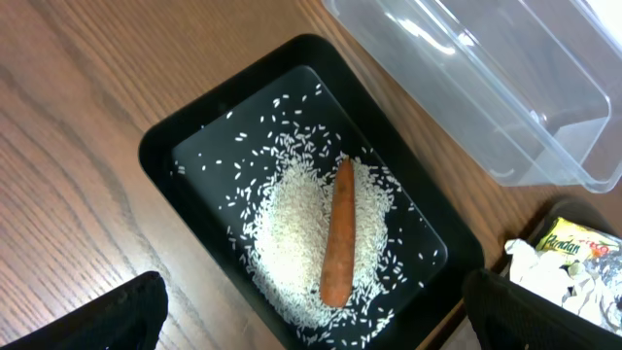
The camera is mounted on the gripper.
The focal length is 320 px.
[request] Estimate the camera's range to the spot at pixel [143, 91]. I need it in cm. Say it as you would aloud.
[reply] Twenty-seven centimetres.
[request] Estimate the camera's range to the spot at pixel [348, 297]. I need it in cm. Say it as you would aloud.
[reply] Twenty-seven centimetres.
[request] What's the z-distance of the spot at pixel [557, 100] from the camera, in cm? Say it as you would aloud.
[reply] Thirty-five centimetres.
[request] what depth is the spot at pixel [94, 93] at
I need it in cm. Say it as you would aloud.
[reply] Twenty-seven centimetres.
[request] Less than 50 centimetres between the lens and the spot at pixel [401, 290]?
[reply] Yes.
